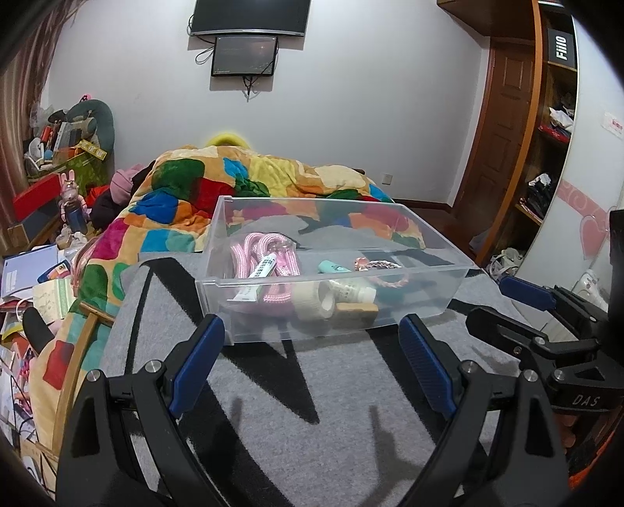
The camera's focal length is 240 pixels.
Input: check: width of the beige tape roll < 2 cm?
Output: Nope.
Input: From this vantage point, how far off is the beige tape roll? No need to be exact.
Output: 17 cm.
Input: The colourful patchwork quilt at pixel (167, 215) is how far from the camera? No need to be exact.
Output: 53 cm.
